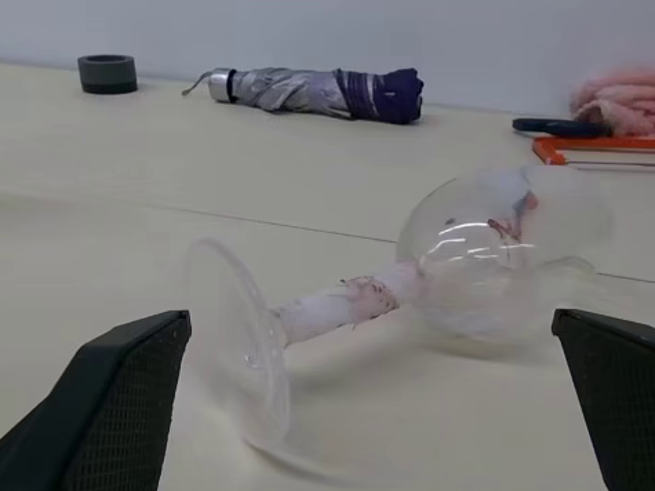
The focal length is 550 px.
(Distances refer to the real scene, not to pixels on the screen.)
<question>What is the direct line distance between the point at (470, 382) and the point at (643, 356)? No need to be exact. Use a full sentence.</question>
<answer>The direct distance between the point at (470, 382) and the point at (643, 356) works out to 0.14m.</answer>
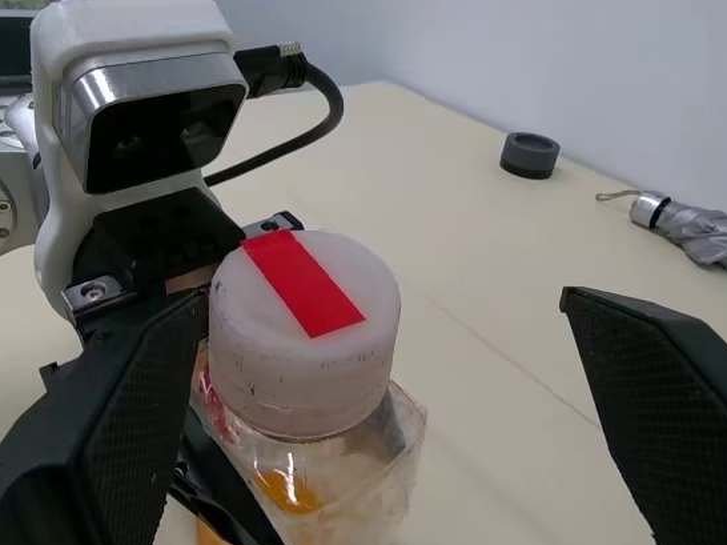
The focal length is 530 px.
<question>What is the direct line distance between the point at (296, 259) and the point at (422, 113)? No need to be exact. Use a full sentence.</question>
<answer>The direct distance between the point at (296, 259) and the point at (422, 113) works out to 0.73m.</answer>
